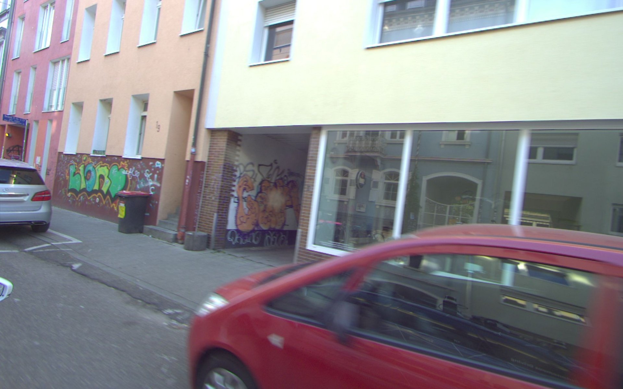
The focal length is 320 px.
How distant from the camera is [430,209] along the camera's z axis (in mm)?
10451

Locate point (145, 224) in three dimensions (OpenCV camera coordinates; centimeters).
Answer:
(-460, 56, 879)

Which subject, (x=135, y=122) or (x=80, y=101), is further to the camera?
(x=80, y=101)

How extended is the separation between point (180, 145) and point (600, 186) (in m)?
11.2

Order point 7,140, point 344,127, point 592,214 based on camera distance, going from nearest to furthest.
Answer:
point 344,127, point 592,214, point 7,140

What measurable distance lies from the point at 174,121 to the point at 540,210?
1039cm

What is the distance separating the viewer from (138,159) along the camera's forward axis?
30.1 ft

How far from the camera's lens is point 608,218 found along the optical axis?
7.03 m

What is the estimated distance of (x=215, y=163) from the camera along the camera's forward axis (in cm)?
774

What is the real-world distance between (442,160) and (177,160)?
7578 mm

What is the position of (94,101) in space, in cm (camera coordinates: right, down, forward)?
(-740, -331, 1085)

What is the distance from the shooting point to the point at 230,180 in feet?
25.6

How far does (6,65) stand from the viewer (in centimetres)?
1633

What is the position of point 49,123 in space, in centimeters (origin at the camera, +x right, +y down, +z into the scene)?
(-1087, -316, 1322)

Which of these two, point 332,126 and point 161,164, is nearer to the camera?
point 332,126

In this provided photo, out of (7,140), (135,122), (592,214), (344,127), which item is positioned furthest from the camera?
(7,140)

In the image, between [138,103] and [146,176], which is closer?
[146,176]

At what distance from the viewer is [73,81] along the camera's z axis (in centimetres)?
1186

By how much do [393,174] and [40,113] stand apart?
14754 mm

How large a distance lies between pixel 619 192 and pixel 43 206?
41.2 feet

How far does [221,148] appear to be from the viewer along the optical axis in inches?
301

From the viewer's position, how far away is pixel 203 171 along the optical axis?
309 inches

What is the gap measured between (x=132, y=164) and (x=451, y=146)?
8.71 metres
